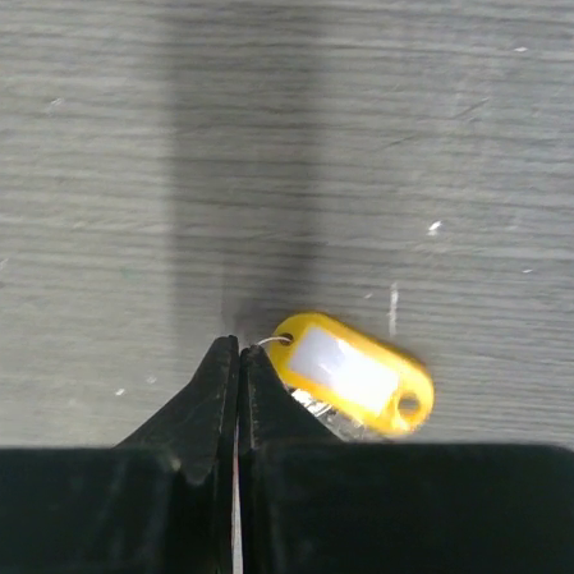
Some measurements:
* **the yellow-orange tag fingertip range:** 2.6 cm.
